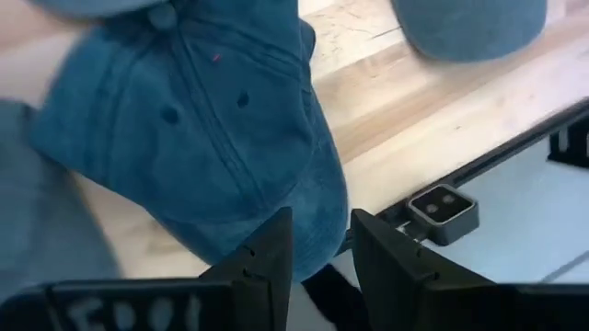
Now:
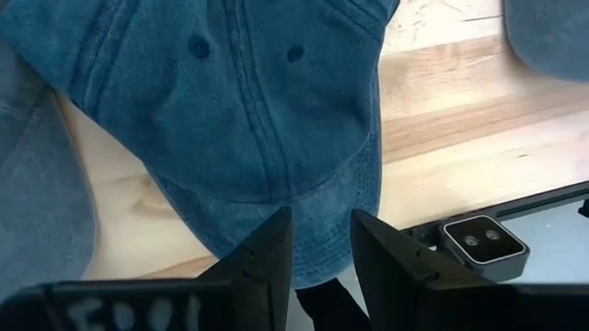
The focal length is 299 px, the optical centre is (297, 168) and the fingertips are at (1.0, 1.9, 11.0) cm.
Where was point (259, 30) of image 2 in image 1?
[212, 89]
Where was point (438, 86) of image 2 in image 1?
[368, 92]
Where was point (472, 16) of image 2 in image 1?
[378, 32]
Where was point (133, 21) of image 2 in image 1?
[121, 109]
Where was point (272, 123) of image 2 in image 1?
[239, 157]
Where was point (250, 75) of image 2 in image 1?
[215, 124]
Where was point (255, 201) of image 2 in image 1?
[239, 218]
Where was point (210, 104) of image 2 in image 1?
[188, 154]
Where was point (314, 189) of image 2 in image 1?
[284, 198]
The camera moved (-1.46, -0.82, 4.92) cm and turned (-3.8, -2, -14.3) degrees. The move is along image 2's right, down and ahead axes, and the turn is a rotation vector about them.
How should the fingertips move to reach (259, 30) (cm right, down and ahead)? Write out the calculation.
Same point in image 1: (212, 89)
Lens distortion: small
With the camera's turn undone = (212, 89) rotated by (3.8, 2, 14.3) degrees = (246, 51)
Parallax in y = 51 - 30 = 21 px
Pixels from centre = 51 - 168 = -117 px
Depth = (focal length * move down - pixels from centre * move ahead) / parallax = (299 * (-0.82) - (-117) * 4.92) / 21 = (-245.18 - (-575.64)) / 21 = 330.46 / 21 = 15.7 cm
Right of the camera = (x - centre x) * depth / focal length = (259 - 297) * 15.7 / 299 = -2.0 cm
Down from the camera = (y - centre y) * depth / focal length = (30 - 168) * 15.7 / 299 = -7.2 cm
Offset = (right, down, depth) - fingertips = (-2.0, -7.2, 15.7) - (1.0, 1.9, 11.0) = (-3.0, -9.1, 4.7) cm
Would closing now pinch that exact spot? no
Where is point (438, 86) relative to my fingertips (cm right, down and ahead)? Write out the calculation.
Same point in image 1: (368, 92)
Lens distortion: small
With the camera's turn undone = (368, 92) rotated by (3.8, 2, 14.3) degrees = (400, 92)
Parallax in x = 400 - 438 = -38 px
Pixels from centre = 400 - 297 = 103 px
Depth = (focal length * move right - pixels from centre * move ahead) / parallax = (299 * (-1.46) - 103 * 4.92) / (-38) = (-436.54 - 506.76) / (-38) = -943.3 / (-38) = 24.8 cm
Right of the camera = (x - centre x) * depth / focal length = (438 - 297) * 24.8 / 299 = 11.7 cm
Down from the camera = (y - centre y) * depth / focal length = (86 - 168) * 24.8 / 299 = -6.8 cm
Offset = (right, down, depth) - fingertips = (11.7, -6.8, 24.8) - (1.0, 1.9, 11.0) = (10.7, -8.7, 13.8) cm
Would closing now pinch that exact spot? no
